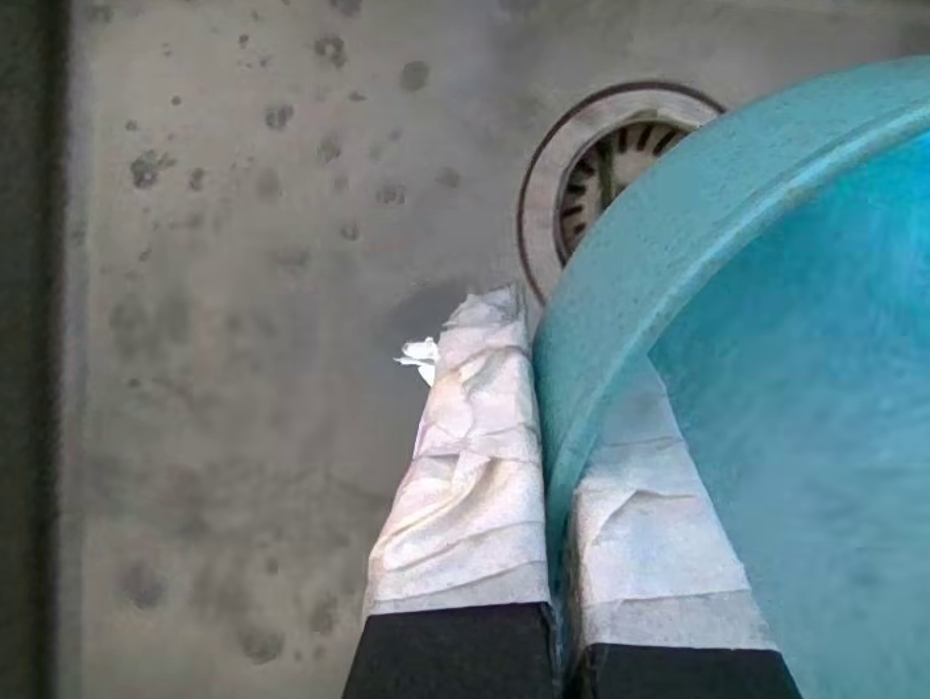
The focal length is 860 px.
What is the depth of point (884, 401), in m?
0.179
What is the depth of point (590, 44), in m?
0.360
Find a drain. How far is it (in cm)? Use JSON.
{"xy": [625, 127], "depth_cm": 36.7}
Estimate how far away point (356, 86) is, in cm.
34.4
